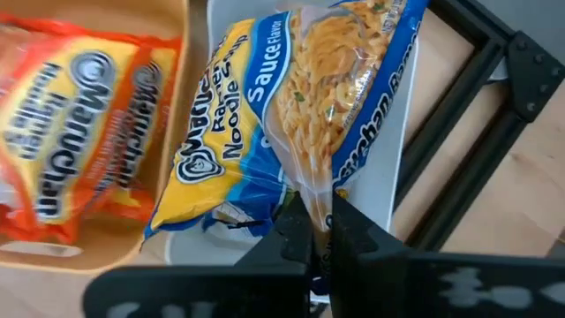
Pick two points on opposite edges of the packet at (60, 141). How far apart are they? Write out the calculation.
Real size ≈ 12.6 cm
Endpoints: (48, 236), (76, 26)
Apparent size = √((76 - 48)² + (236 - 26)²) = 212 px
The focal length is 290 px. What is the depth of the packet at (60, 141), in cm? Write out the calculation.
Distance = focal length · real size / apparent size = 290 · 12.6 / 212 = 17.2 cm
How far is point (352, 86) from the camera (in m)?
0.092
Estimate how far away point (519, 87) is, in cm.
27.1
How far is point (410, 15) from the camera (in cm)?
10.3
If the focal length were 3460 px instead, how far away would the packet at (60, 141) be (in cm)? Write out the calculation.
Distance = focal length · real size / apparent size = 3460 · 12.6 / 212 = 205.6 cm
